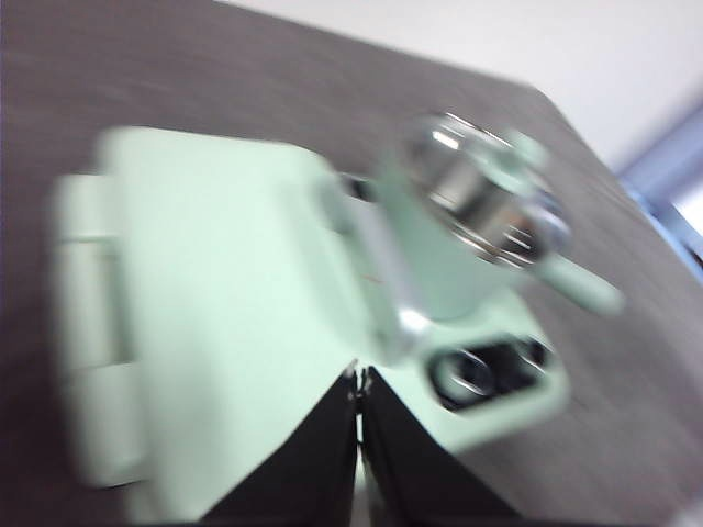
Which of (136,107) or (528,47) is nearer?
(136,107)

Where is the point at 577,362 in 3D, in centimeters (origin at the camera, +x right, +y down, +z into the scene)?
(24.2, 11.0, 55.8)

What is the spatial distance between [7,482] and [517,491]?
355 millimetres

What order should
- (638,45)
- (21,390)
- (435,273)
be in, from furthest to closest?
(638,45) > (435,273) > (21,390)

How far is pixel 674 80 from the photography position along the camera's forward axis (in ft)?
4.49

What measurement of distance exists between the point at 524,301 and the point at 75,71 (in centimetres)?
51.6

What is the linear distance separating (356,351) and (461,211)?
0.441 feet

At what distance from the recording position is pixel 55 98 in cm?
42.6

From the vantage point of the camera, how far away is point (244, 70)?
0.59 meters

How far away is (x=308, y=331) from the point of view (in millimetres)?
292

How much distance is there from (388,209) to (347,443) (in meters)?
0.28

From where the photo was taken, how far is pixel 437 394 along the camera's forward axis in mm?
352

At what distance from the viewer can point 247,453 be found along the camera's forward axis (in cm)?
23.6

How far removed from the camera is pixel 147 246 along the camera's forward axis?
27.7 centimetres

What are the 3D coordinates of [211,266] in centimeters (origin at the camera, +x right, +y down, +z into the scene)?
(-8.6, 0.1, 28.9)

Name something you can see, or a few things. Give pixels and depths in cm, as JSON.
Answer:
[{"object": "steamer", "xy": [380, 255], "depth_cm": 30.6}]

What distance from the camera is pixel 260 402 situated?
253 mm

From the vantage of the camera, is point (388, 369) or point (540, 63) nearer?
point (388, 369)
